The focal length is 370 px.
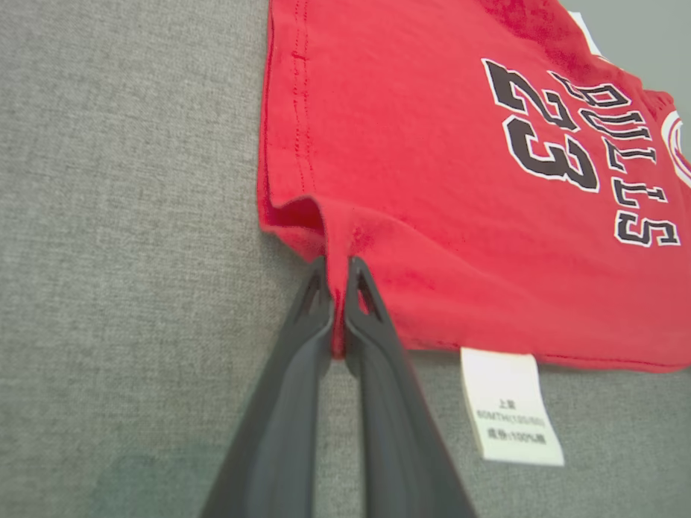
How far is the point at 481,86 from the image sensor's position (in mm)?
233

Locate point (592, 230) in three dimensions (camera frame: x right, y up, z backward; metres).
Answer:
(0.150, 0.017, -0.226)

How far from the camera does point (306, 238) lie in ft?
0.417

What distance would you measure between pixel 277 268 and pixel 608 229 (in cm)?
21.9

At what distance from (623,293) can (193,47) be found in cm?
26.0

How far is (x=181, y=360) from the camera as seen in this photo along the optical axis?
0.357 feet

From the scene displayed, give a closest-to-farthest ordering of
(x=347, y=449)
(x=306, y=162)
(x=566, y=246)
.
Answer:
(x=347, y=449), (x=306, y=162), (x=566, y=246)

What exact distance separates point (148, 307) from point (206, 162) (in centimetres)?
5.6

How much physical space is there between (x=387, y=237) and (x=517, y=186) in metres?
0.109

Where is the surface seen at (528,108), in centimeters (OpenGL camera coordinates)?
(12.3, 10.2, -24.7)

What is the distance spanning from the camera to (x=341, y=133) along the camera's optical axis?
0.169 metres

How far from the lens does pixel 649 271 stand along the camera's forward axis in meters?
0.236

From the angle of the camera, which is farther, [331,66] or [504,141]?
[504,141]

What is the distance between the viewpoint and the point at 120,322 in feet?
0.343

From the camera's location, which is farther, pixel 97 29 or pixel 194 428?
pixel 97 29

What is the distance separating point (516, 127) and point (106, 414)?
25.4 centimetres

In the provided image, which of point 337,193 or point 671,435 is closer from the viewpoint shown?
point 337,193

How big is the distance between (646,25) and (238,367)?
38.57 inches

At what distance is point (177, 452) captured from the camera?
10.3cm

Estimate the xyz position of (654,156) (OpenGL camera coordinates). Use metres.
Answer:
(0.246, 0.082, -0.291)

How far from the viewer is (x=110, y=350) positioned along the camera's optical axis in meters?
0.102

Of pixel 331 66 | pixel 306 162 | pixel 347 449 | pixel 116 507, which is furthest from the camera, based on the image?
pixel 331 66

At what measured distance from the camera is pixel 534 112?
24.8 centimetres
